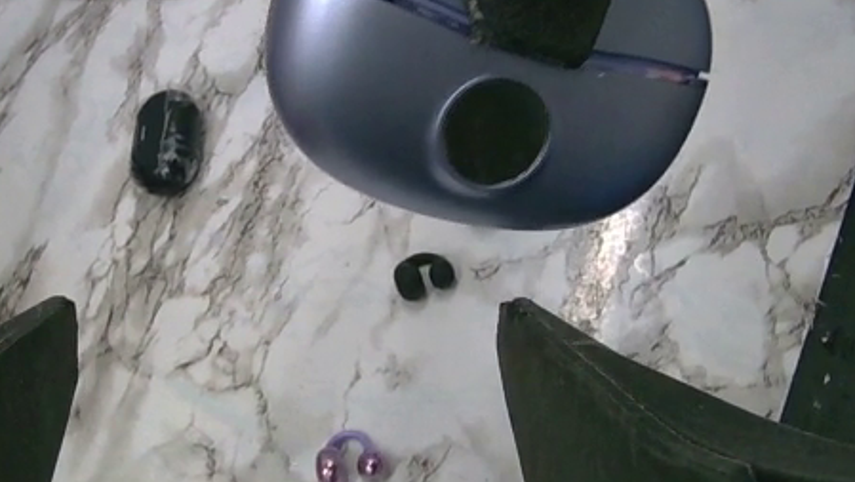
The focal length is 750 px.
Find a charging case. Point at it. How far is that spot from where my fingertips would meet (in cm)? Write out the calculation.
Where the fingertips would meet: at (287, 318), depth ~ 14.9 cm
Charging case: at (438, 124), depth ~ 9.7 cm
Ahead = object depth - fingertip depth = 9.7 - 14.9 = -5.2 cm
Right of the fingertips ~ 2.2 cm
Down from the fingertips ~ -3.2 cm
Distance = sqrt(ahead**2 + right**2 + down**2) = sqrt((-5.2)**2 + 2.2**2 + (-3.2)**2) = 6.5 cm
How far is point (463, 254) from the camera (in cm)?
34.2
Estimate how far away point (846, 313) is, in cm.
27.6
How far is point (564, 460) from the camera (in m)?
0.110
